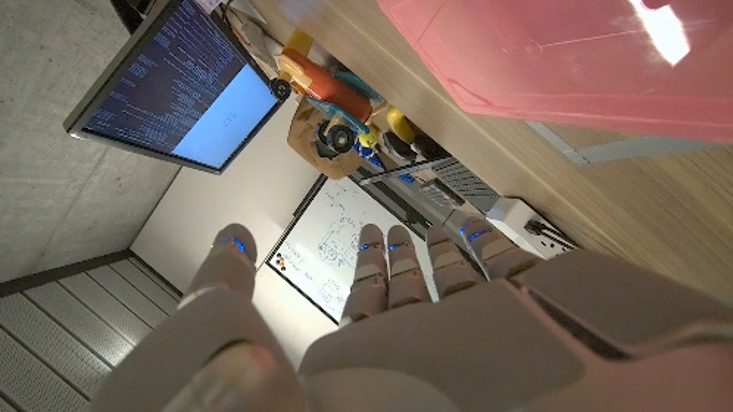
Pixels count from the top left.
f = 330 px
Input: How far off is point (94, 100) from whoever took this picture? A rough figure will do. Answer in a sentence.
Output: The distance between the camera and point (94, 100) comes out to 23 inches.
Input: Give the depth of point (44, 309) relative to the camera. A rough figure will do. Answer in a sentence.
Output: The depth of point (44, 309) is 56 inches.
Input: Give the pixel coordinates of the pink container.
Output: (593, 30)
